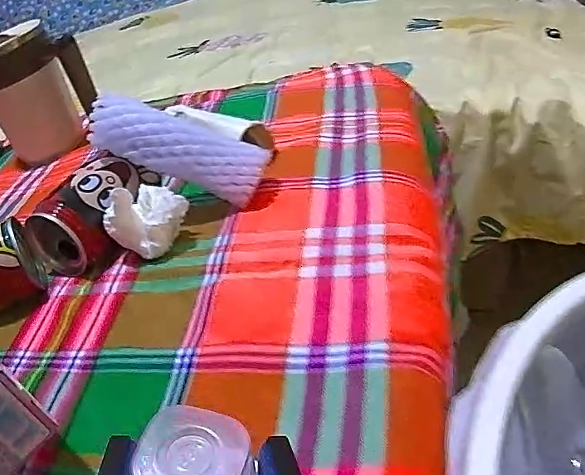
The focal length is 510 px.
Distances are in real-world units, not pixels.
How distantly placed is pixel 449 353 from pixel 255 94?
1.035ft

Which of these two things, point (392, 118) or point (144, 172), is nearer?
point (144, 172)

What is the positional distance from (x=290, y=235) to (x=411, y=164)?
106 mm

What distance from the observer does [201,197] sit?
33.0 cm

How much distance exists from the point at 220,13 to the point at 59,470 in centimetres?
120.4

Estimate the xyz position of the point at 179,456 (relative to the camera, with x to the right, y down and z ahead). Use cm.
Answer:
(-2.6, 5.1, 11.0)

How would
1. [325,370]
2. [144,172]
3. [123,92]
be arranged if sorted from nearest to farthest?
[325,370]
[144,172]
[123,92]

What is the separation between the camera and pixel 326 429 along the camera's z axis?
17.9 centimetres

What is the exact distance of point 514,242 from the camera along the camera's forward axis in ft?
2.146

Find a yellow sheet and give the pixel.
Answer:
[494, 58]

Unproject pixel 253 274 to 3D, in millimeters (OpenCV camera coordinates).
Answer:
(-20, 19, 258)

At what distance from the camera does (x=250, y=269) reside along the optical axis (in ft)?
0.855

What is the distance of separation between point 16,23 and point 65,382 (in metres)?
1.539

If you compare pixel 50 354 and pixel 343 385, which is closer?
pixel 343 385

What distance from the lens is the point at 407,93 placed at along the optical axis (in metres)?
0.437

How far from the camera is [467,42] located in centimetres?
73.5

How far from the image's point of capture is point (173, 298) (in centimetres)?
25.2

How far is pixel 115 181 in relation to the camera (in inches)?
11.59

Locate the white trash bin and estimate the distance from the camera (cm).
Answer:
(504, 375), 18.1 cm
